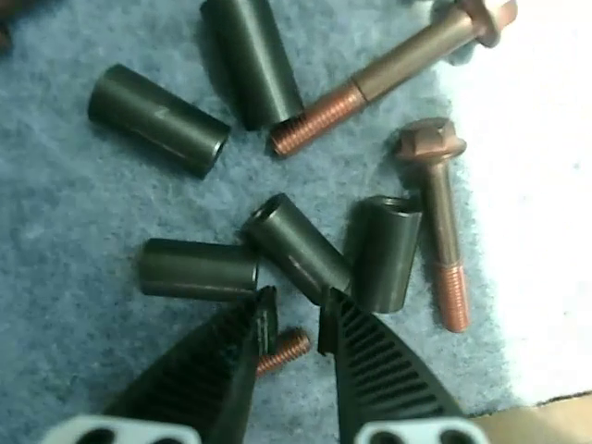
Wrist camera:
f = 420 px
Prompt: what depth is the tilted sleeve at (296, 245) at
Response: Roughly 12.3 centimeters from the viewpoint.

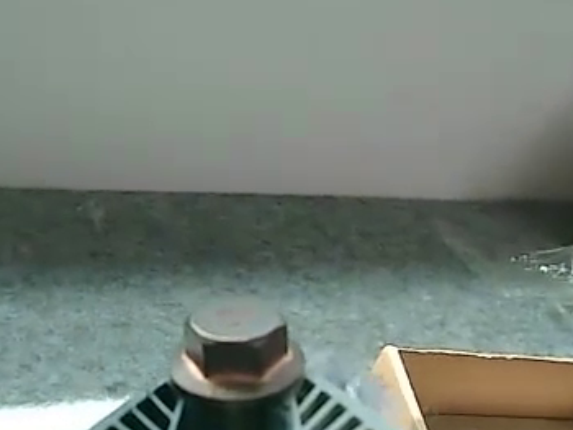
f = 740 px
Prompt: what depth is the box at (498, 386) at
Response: Roughly 40.3 centimeters from the viewpoint.

